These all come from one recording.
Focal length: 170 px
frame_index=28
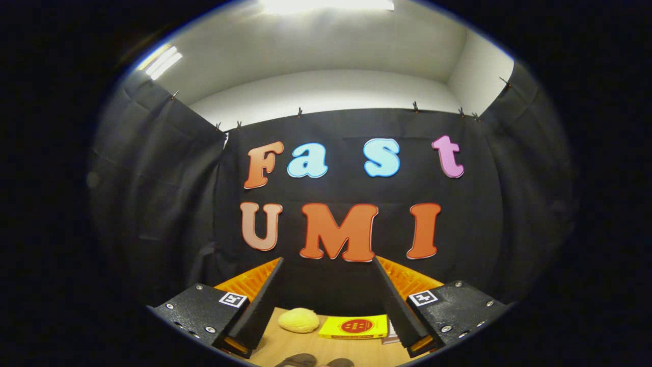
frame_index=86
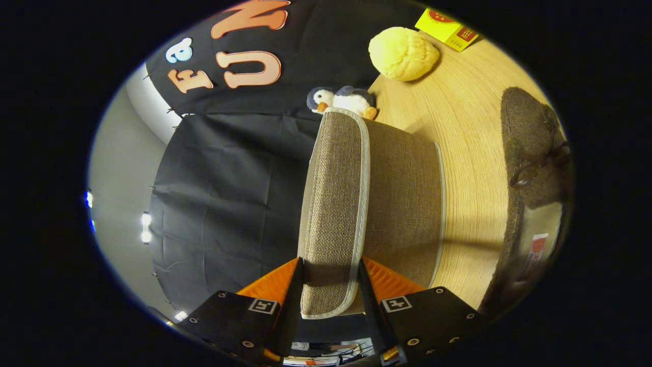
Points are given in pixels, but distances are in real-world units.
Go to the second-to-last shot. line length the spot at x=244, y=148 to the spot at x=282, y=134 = 33.5 cm.
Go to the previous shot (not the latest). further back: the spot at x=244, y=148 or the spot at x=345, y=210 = The spot at x=244, y=148.
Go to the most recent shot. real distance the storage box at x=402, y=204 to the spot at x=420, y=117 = 21.8 cm.
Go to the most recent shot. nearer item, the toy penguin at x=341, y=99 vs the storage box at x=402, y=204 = The storage box.
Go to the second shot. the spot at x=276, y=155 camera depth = 91.3 cm.
